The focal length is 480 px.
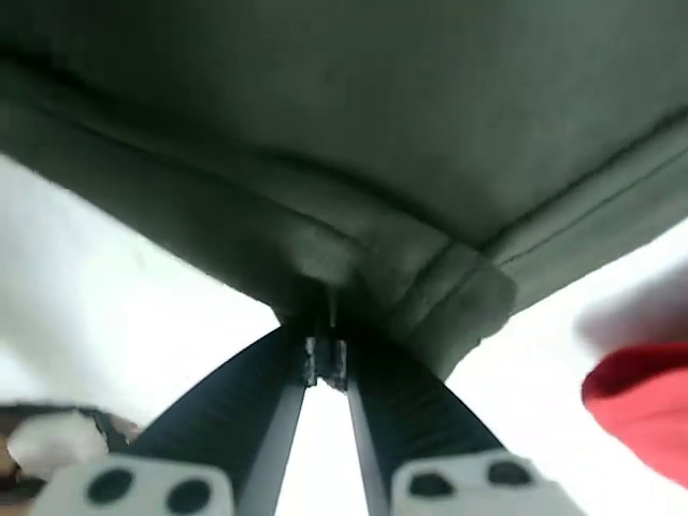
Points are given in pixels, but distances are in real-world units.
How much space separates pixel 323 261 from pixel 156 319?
0.076m

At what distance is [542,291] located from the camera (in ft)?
0.397

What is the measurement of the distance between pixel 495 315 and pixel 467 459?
0.054 m

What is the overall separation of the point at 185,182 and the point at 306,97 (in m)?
0.041

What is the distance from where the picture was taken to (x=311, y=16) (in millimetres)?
97

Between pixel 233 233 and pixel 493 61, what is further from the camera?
pixel 233 233

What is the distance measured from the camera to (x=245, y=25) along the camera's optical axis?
10.1cm

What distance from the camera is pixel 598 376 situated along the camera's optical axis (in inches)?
4.69

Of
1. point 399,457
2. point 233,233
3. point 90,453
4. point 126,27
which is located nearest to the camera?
point 399,457

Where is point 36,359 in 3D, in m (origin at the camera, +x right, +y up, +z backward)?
(-0.136, -0.043, -0.207)

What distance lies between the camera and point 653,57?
87mm

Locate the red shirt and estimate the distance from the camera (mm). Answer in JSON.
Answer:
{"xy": [645, 403], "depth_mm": 113}

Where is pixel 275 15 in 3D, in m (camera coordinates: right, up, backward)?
(-0.016, 0.049, -0.098)

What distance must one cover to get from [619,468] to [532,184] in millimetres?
113

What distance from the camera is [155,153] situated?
12.3 centimetres

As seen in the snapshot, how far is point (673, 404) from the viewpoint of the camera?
11.0 cm

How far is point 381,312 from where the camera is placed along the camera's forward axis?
134 millimetres

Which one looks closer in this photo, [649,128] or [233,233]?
[649,128]
